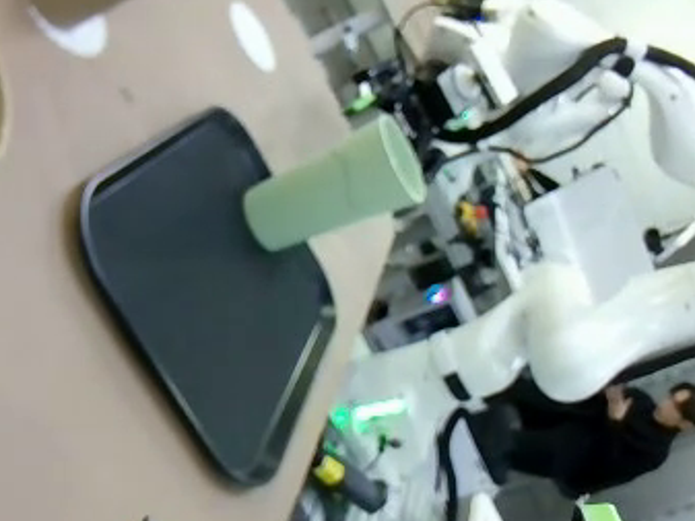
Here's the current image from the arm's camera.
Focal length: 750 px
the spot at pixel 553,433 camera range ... 324.4 cm
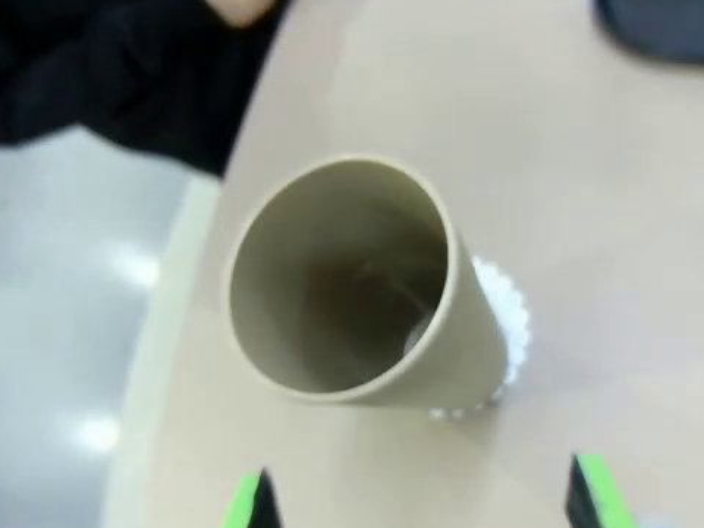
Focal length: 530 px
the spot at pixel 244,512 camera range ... 10.8 cm
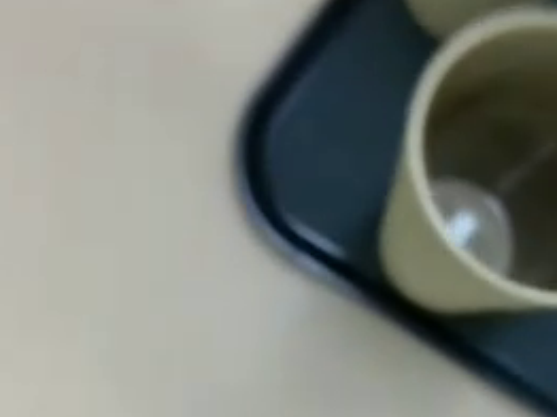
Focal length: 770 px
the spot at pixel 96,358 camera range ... 35.2 cm
